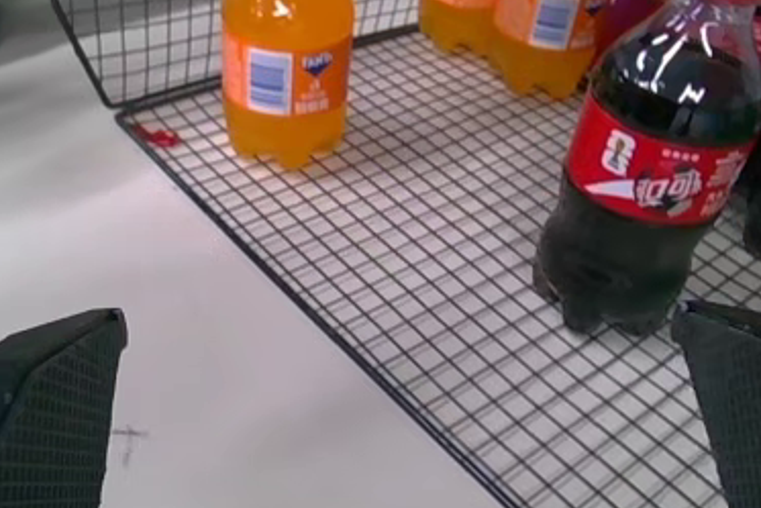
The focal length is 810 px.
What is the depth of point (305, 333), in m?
0.319
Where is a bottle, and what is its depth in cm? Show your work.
Pixel: (674, 107)
Endpoints: (588, 95), (742, 166)
Size in the image = sqrt((742 - 588)**2 + (166 - 95)**2) = 170 px
Real size ~ 5.8 cm
Distance from the camera = focal length * real size / size in the image = 810 * 5.8 / 170 = 27.6 cm
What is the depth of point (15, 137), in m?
0.401
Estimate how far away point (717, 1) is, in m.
0.253
